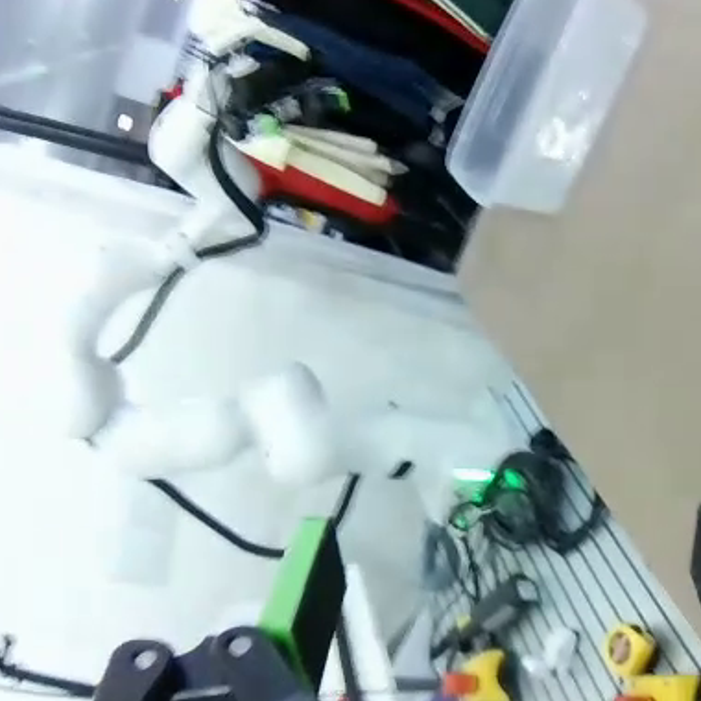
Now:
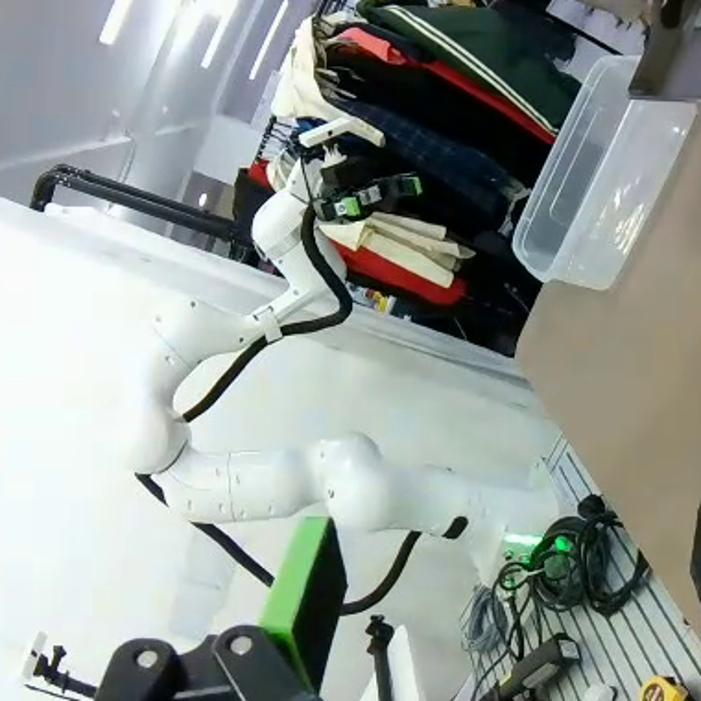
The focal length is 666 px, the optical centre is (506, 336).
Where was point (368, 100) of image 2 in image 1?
[290, 12]
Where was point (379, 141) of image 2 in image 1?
[303, 54]
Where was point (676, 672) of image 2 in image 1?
[640, 617]
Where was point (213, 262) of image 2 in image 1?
[135, 191]
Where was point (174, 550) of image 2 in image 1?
[114, 497]
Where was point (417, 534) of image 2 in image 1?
[363, 475]
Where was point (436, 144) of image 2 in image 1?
[363, 56]
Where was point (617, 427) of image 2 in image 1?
[568, 360]
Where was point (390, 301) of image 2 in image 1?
[320, 220]
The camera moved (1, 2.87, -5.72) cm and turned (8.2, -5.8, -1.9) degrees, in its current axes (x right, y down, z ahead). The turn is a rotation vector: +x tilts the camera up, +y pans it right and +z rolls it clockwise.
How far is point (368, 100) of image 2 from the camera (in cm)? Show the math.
Match in image 1: (290, 12)
Lens distortion: too large to triangulate
Depth ≈ 189.7 cm
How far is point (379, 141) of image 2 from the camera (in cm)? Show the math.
Match in image 1: (303, 54)
Lens distortion: too large to triangulate
Depth ≈ 191.7 cm
